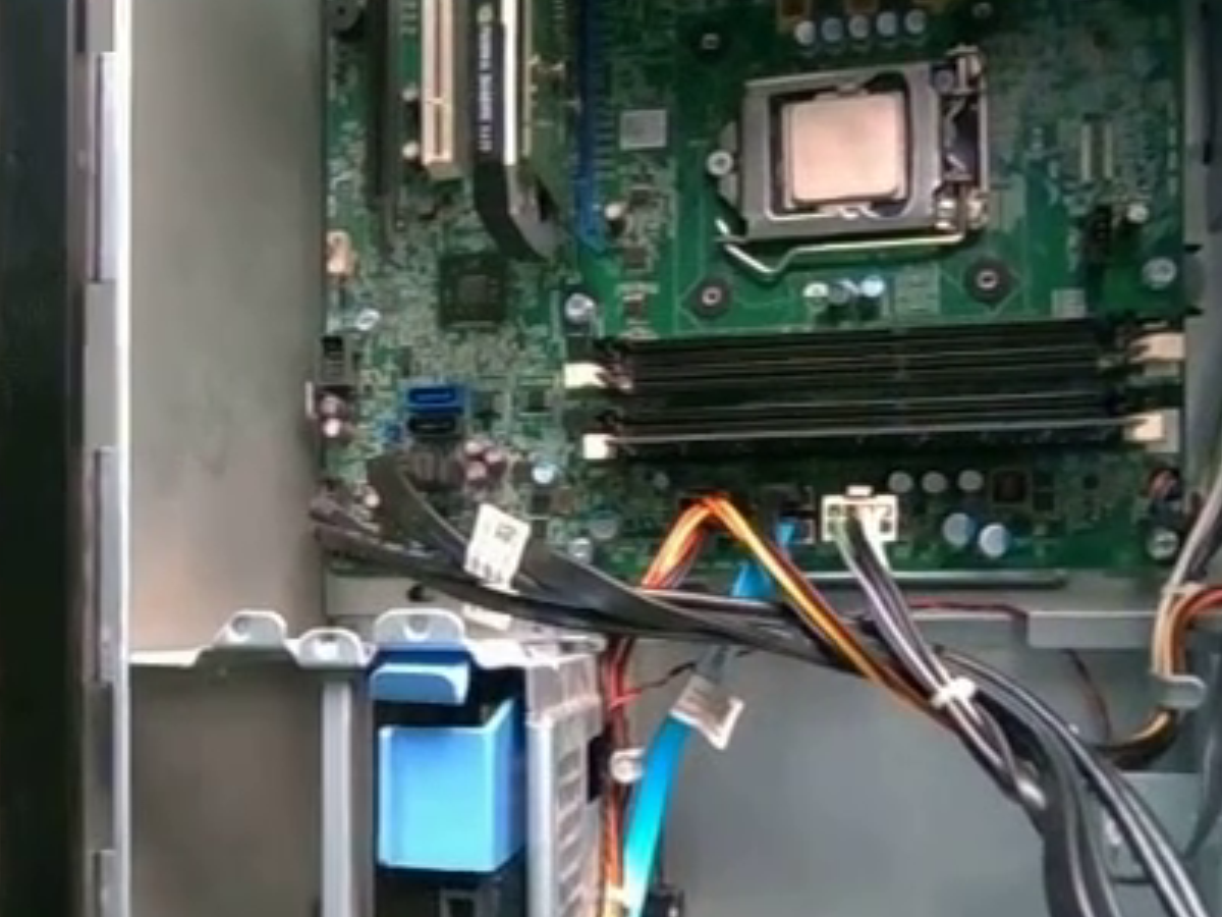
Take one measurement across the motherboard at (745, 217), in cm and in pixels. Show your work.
True size ≈ 24.5 cm
Opposite edges: (328, 217), (1183, 217)
Apparent size = 1183 − 328 = 855 px
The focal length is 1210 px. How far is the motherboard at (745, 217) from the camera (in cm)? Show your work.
Depth = focal length × true size ÷ apparent size = 1210 × 24.5 ÷ 855 = 34.7 cm
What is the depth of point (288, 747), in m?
0.364
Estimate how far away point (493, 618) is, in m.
0.334
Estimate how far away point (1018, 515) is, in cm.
32.9
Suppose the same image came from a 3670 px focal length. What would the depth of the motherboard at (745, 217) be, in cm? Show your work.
Depth = focal length × true size ÷ apparent size = 3670 × 24.5 ÷ 855 = 105.2 cm
